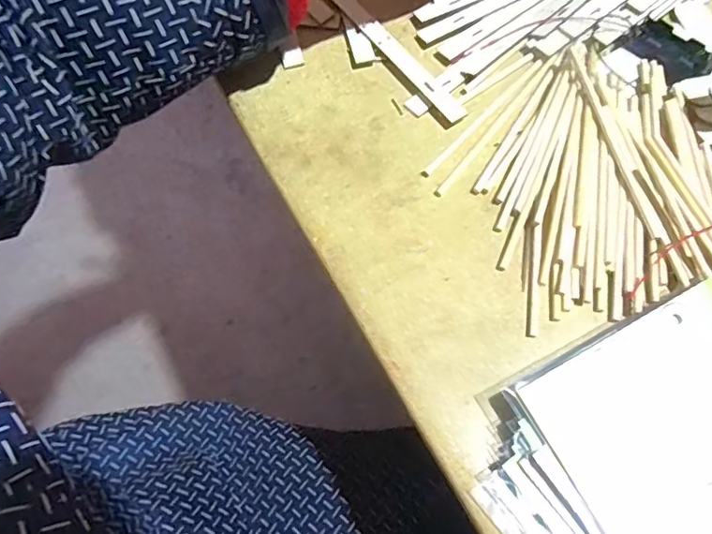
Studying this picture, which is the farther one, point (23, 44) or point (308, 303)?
point (308, 303)

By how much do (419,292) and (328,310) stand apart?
29.64 inches

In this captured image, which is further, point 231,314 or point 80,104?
point 231,314

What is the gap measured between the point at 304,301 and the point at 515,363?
81.0cm

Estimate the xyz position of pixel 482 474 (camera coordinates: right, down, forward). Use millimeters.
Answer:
(69, 112, 278)

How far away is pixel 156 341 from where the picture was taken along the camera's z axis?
108.6 centimetres

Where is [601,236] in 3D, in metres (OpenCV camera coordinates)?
(0.155, -0.019, 0.319)

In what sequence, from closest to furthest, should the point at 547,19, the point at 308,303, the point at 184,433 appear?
the point at 547,19, the point at 184,433, the point at 308,303

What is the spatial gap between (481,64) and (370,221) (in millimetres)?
154

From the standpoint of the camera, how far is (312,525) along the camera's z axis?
1.392 feet

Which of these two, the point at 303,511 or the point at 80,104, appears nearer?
the point at 80,104

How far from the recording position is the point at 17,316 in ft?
3.60

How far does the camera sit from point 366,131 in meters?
0.38

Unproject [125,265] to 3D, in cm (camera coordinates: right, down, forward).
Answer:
(-48.3, -0.3, 115.3)

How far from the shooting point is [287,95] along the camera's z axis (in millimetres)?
390

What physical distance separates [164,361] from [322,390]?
12.61 inches

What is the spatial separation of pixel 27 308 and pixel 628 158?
1.15 metres

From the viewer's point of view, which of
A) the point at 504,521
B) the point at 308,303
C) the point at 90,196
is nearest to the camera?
the point at 504,521

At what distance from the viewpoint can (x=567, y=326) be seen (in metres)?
0.31

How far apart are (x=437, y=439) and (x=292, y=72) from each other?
0.28 metres

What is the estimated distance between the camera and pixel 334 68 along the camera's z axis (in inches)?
15.61

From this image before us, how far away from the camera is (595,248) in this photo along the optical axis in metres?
0.32

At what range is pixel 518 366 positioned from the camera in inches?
11.84
